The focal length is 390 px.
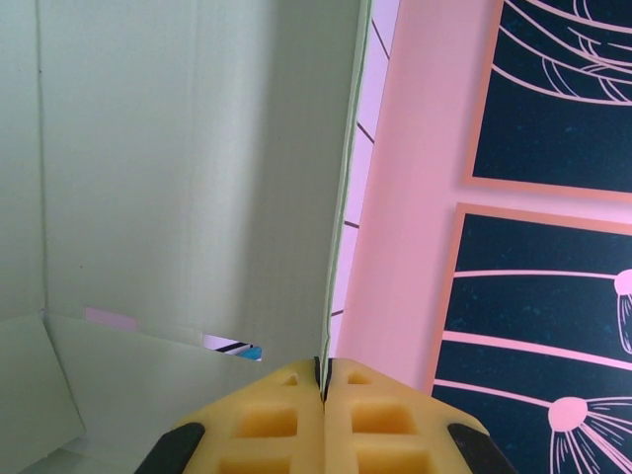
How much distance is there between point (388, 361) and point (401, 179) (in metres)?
0.223

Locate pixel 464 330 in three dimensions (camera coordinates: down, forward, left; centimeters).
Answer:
(10.2, 44.3, -17.0)

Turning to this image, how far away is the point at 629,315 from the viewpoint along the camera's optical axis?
1.268 ft

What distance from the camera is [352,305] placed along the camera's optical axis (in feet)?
1.598

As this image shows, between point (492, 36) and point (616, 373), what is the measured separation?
15.35 inches

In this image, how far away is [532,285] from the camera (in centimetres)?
42.0

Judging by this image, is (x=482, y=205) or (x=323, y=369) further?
(x=482, y=205)

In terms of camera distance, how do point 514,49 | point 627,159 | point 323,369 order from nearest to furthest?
point 323,369 → point 627,159 → point 514,49

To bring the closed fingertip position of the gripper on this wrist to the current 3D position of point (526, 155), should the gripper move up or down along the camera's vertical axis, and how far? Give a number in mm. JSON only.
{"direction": "up", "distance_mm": 130}

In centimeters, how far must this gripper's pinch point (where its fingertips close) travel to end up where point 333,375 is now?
1.4

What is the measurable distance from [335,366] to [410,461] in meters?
0.029

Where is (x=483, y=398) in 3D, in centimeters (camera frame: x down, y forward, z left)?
(17.5, 43.1, -18.7)

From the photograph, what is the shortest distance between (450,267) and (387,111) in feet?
0.680

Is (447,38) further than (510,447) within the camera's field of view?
Yes

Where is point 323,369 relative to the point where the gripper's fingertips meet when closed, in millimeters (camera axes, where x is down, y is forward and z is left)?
(-7, -11, 0)

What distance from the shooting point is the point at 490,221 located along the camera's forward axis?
440mm

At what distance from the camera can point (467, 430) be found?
0.199ft

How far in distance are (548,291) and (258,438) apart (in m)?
0.439

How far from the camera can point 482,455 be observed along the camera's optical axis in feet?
0.178

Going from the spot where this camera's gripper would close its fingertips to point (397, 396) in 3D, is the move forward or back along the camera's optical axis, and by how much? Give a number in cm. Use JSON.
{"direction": "back", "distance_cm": 2.1}

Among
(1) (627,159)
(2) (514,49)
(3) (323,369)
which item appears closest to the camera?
(3) (323,369)

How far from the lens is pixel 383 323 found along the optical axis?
0.476 meters

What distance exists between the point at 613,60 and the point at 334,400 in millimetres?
506

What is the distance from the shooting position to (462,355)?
0.442m

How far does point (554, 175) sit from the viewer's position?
419mm

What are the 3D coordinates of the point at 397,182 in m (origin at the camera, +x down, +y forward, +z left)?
(-0.072, 0.480, -0.101)
